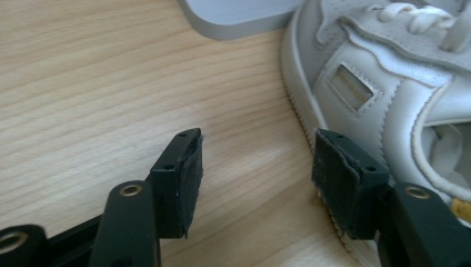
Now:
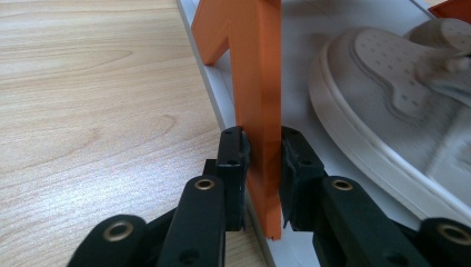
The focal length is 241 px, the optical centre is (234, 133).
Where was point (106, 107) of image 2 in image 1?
out of view
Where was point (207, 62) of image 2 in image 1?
out of view
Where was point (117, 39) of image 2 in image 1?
out of view
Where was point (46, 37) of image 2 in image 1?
out of view
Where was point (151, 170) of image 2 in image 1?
out of view
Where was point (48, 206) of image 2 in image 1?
out of view
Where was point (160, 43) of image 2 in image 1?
out of view
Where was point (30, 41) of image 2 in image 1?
out of view
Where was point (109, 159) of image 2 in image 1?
out of view
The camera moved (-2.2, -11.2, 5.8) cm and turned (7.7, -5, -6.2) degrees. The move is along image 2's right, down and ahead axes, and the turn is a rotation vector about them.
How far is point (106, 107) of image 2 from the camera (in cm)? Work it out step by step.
Match in image 1: out of view, so can't triangulate
Depth by eye: about 14.0 cm
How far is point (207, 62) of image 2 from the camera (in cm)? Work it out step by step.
Match in image 1: out of view, so can't triangulate
Depth by eye: about 14.6 cm
